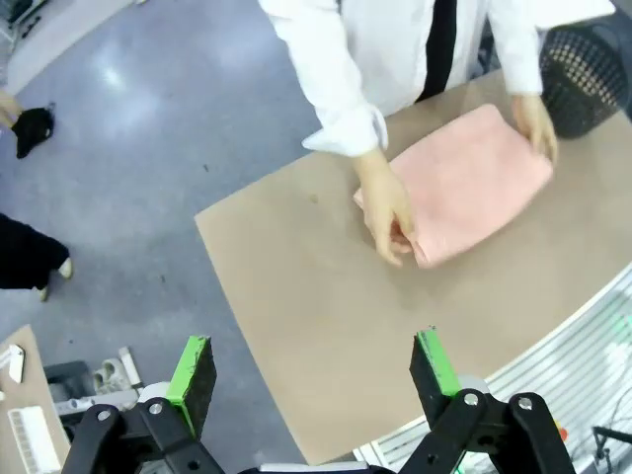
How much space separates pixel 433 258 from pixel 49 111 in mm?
3023

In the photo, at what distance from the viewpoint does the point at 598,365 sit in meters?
0.701

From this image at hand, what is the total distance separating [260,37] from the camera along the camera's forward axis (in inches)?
79.86

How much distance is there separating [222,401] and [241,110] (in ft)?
5.024

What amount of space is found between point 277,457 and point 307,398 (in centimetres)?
105.8

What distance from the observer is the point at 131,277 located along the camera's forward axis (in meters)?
1.730

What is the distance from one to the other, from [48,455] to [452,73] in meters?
1.651

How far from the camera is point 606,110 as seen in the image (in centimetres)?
54.0

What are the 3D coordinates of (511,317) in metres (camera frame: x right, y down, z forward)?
(0.402, 0.153, 0.646)

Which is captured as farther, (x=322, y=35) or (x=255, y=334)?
(x=255, y=334)

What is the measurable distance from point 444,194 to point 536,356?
479 millimetres

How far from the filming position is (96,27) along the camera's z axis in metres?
2.386

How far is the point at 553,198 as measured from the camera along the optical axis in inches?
27.23

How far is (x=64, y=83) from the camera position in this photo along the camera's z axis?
2.248 meters

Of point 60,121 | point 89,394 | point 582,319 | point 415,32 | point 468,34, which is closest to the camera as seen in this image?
point 415,32

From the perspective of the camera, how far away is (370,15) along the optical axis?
52.5 centimetres

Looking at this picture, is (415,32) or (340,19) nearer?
(340,19)

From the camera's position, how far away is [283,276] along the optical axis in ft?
2.374

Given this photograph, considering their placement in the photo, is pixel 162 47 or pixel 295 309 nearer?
pixel 295 309

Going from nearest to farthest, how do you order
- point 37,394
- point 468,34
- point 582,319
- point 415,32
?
point 415,32, point 468,34, point 582,319, point 37,394

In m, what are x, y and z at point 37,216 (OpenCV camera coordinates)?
(-1.915, -0.178, 1.944)

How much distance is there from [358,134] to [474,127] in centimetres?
35.3

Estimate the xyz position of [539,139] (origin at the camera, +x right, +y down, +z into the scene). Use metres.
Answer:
(0.474, -0.216, 0.628)
